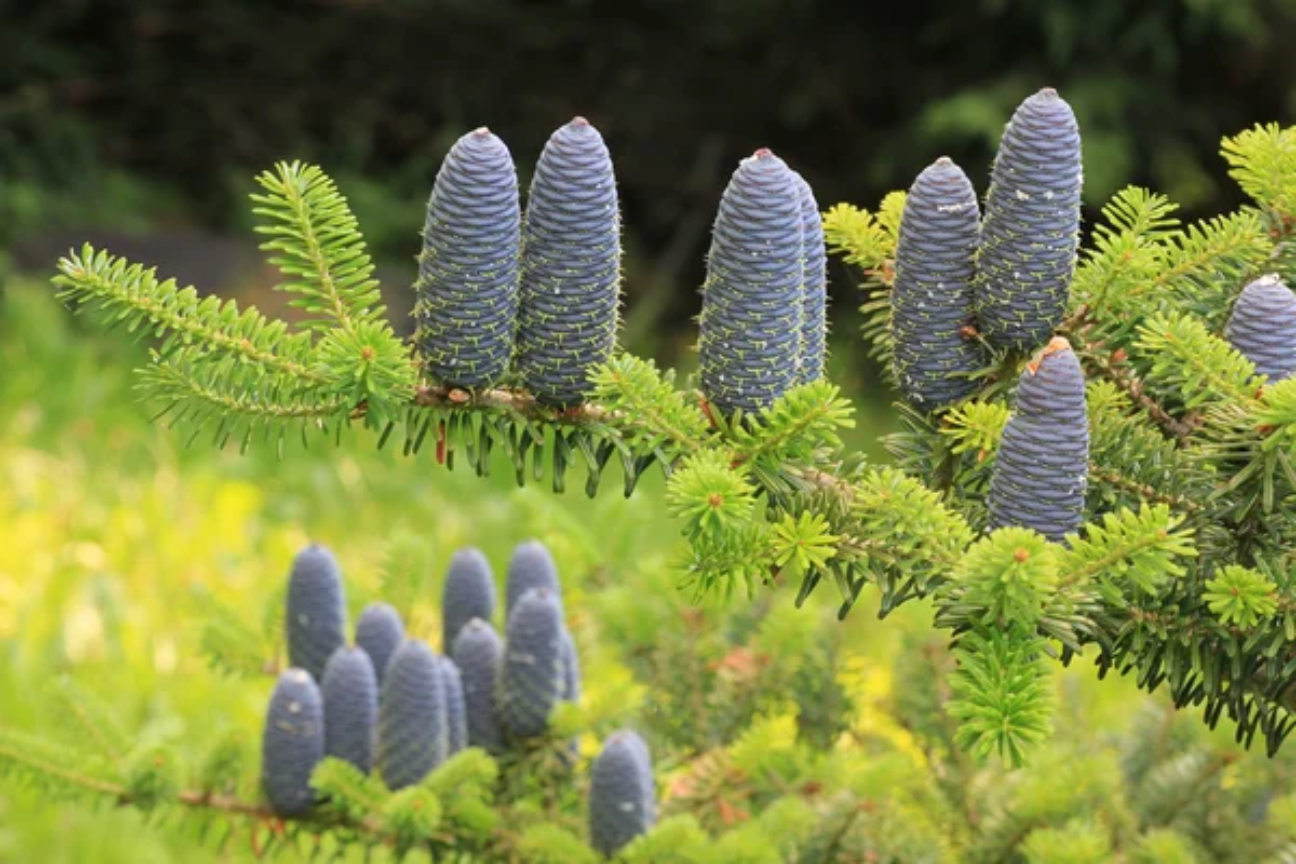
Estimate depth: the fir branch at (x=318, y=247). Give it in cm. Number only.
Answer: 59
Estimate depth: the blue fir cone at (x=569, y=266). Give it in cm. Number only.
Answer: 58
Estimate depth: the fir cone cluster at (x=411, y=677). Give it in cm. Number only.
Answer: 79
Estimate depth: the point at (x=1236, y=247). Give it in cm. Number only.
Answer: 62
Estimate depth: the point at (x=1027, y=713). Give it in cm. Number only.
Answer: 55
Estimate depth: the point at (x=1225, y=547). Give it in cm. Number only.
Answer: 59
